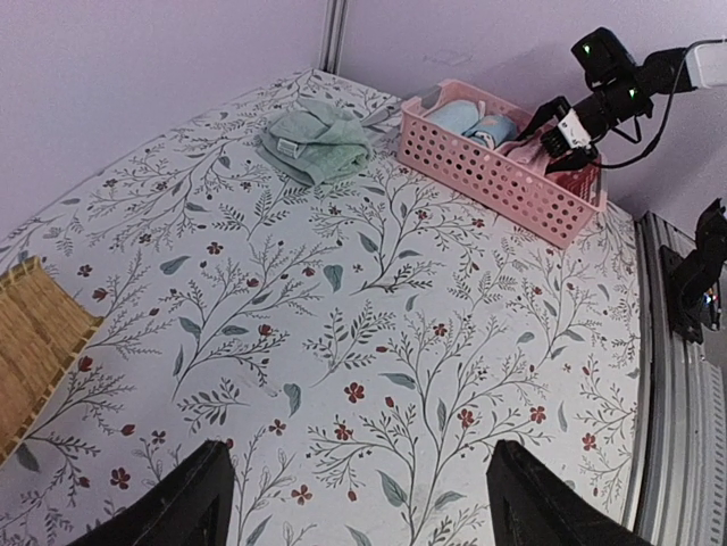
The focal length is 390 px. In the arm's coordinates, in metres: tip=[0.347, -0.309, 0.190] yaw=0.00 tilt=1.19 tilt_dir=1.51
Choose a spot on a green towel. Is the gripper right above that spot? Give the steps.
Green towel: pixel (319, 145)
Where the gripper would land: (316, 520)
Error right in the picture ≈ -0.030 m
Error up in the picture ≈ 0.389 m
Picture right, in the arm's axes = (cos(yaw), sin(yaw)) = (cos(0.00), sin(0.00)) = (1.000, 0.000)
Picture up, in the arm's axes = (-sin(yaw), cos(yaw)) = (0.000, 1.000)
Move = error right × picture right + error up × picture up = -0.030 × (1.000, 0.000) + 0.389 × (0.000, 1.000) = (-0.030, 0.389) m
Target = tip + move = (0.347, -0.309) + (-0.030, 0.389) = (0.317, 0.080) m
Length of the move = √((-0.030)² + 0.389²) = 0.390 m
Lined up (within 0.02 m)? 0.390 ≥ 0.02, so no
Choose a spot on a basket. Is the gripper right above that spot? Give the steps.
Basket: pixel (557, 205)
Where the gripper would land: (316, 520)
Error right in the picture ≈ 0.266 m
Error up in the picture ≈ 0.327 m
Picture right, in the arm's axes = (cos(yaw), sin(yaw)) = (cos(0.00), sin(0.00)) = (1.000, 0.000)
Picture up, in the arm's axes = (-sin(yaw), cos(yaw)) = (0.000, 1.000)
Move = error right × picture right + error up × picture up = 0.266 × (1.000, 0.000) + 0.327 × (0.000, 1.000) = (0.266, 0.327) m
Target = tip + move = (0.347, -0.309) + (0.266, 0.327) = (0.613, 0.018) m
Length of the move = √(0.266² + 0.327²) = 0.422 m
Lined up (within 0.02 m)? 0.422 ≥ 0.02, so no
